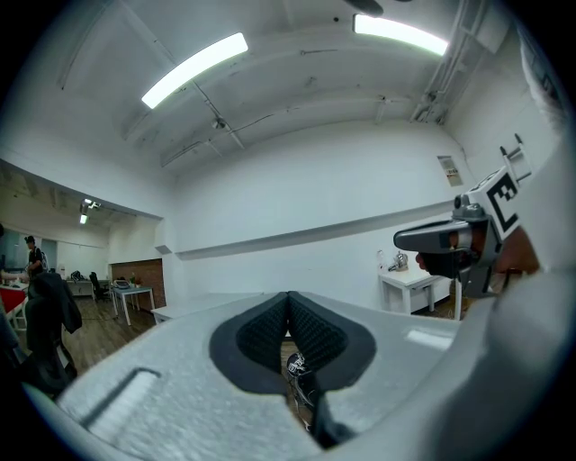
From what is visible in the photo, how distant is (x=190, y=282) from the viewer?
2054 mm

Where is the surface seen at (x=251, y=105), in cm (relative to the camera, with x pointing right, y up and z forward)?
(-50.8, 173.0, 150.4)

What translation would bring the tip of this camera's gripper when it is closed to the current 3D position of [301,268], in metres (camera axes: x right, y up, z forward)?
(0.166, -0.474, 1.602)

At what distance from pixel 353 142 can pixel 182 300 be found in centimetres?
391.2

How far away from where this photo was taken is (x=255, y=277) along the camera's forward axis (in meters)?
1.820

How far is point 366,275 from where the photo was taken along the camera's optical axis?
1.521 m

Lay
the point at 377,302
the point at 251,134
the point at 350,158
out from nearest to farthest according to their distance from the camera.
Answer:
the point at 377,302 < the point at 350,158 < the point at 251,134

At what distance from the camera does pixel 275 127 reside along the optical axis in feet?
5.919

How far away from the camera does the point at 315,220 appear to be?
1624 millimetres

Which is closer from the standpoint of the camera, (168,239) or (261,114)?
(261,114)

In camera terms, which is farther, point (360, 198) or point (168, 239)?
point (168, 239)

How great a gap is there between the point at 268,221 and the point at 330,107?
1.882 metres

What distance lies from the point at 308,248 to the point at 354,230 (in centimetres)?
63.3

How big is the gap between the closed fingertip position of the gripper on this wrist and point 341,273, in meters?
1.708

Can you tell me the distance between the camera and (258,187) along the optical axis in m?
1.857

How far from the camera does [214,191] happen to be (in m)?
2.029

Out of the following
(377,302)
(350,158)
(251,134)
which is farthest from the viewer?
(251,134)

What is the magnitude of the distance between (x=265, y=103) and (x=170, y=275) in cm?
326.6

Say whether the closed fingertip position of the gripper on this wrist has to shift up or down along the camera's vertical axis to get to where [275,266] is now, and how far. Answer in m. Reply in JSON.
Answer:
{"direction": "down", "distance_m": 0.471}

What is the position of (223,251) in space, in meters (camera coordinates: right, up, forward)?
(-0.995, -0.369, 1.990)

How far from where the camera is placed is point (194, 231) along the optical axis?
200.0 centimetres

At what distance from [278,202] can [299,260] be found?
0.811m

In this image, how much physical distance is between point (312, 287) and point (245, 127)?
7.790 ft

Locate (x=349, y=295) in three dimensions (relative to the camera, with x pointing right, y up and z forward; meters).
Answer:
(0.782, -0.855, 1.525)

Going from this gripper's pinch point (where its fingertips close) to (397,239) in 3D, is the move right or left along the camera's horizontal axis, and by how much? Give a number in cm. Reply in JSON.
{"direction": "right", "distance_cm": 15.2}

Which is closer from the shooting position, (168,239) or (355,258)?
(355,258)

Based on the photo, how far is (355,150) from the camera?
1659 mm
